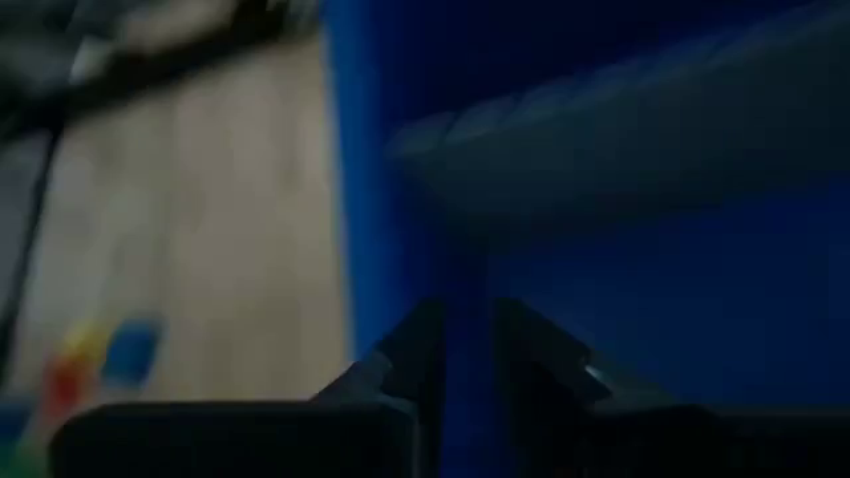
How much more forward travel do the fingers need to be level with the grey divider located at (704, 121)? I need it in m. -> around 0.125 metres
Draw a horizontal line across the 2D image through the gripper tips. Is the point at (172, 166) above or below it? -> above
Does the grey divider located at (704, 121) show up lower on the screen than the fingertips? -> no
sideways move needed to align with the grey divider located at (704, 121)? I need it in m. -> 0.128 metres to the right
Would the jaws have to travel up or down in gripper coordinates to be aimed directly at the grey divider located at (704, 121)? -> up
